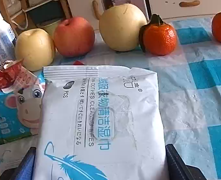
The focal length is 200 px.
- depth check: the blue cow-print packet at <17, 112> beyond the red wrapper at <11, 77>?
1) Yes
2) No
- 2)
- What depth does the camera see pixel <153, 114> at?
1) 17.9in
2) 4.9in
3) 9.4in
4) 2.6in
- 2)
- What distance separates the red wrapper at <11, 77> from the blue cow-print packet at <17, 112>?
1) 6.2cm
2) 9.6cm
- 2)
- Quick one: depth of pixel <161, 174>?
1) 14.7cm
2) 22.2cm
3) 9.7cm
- 3)
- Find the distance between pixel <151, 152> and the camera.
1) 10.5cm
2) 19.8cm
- 1)
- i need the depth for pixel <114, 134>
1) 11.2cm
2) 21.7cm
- 1)
